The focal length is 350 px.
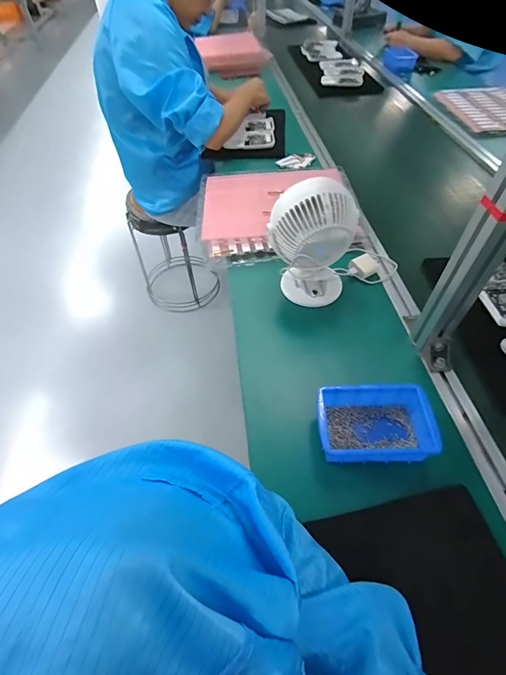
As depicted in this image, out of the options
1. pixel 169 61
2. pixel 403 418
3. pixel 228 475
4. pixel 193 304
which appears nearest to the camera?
pixel 228 475

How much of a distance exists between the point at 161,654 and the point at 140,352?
2.348 meters

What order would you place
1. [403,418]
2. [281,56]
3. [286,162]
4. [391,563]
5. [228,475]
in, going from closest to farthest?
1. [228,475]
2. [391,563]
3. [403,418]
4. [286,162]
5. [281,56]

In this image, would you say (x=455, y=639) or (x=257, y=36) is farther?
(x=257, y=36)

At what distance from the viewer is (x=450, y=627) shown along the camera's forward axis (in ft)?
1.177

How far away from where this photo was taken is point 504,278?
647 millimetres

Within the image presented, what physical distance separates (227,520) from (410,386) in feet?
1.077

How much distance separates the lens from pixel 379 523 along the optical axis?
0.424 meters

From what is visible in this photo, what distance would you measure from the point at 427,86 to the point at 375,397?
149.0 centimetres

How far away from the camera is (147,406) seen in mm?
2362

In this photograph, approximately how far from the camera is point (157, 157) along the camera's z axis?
106.8cm

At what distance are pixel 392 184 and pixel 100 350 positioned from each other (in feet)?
7.354

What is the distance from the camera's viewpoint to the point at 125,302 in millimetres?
2362

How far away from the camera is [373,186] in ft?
7.464

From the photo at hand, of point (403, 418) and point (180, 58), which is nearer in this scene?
point (403, 418)

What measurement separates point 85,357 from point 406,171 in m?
2.455

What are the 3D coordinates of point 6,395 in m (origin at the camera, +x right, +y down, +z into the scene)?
(-1.629, 0.381, 2.295)

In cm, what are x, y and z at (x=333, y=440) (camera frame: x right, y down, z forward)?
(11.2, 14.3, 48.3)

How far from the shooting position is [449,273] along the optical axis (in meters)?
0.470

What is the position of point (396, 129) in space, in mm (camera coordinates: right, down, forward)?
(765, -1107, 1845)

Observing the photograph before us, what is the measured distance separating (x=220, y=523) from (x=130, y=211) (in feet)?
4.394

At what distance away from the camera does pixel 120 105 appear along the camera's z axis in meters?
0.969

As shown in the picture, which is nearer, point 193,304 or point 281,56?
point 193,304
